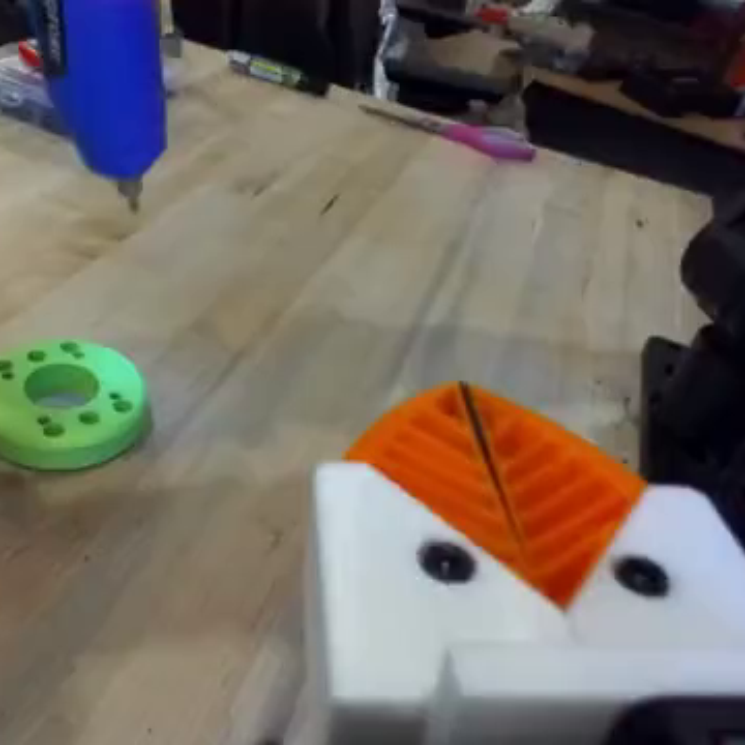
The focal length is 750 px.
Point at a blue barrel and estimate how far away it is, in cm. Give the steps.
Position in the image: (98, 83)
Edge pixels: (51, 106), (165, 96)
Size in the image = sqrt((165 - 51)^2 + (106 - 96)^2) = 114 px
Real size ≈ 4.3 cm
Distance = focal length * real size / size in the image = 750 * 4.3 / 114 = 28.3 cm
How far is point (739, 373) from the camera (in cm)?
42.3
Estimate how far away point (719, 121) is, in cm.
181.0
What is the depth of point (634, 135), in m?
1.851
